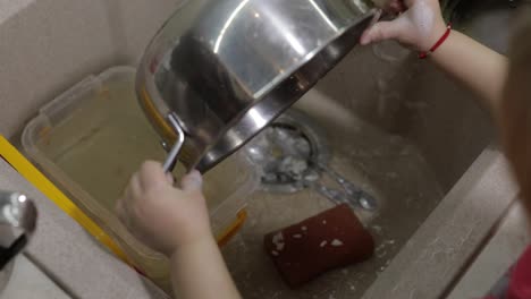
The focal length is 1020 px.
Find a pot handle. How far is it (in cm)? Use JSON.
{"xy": [176, 145], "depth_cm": 78.9}
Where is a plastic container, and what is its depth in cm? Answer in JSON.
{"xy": [114, 153], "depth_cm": 102.4}
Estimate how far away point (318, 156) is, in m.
1.12
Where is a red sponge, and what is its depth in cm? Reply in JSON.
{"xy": [319, 245], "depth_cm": 100.9}
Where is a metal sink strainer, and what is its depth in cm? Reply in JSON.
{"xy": [301, 161], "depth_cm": 111.3}
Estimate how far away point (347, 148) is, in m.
1.14
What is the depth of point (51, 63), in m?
0.97
